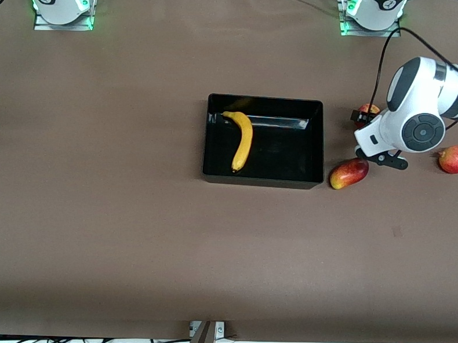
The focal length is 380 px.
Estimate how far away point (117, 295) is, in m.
0.989
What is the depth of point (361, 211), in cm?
106.4
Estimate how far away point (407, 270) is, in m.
1.012
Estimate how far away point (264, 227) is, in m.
1.049
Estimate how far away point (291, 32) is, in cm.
125.3
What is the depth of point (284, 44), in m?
1.238
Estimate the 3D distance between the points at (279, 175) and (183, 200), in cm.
28.5
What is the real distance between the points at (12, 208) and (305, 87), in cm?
94.0
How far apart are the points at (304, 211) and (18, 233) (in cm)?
79.5
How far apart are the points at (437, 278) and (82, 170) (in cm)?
102.7
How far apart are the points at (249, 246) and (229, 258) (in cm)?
6.4
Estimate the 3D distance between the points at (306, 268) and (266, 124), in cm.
42.6
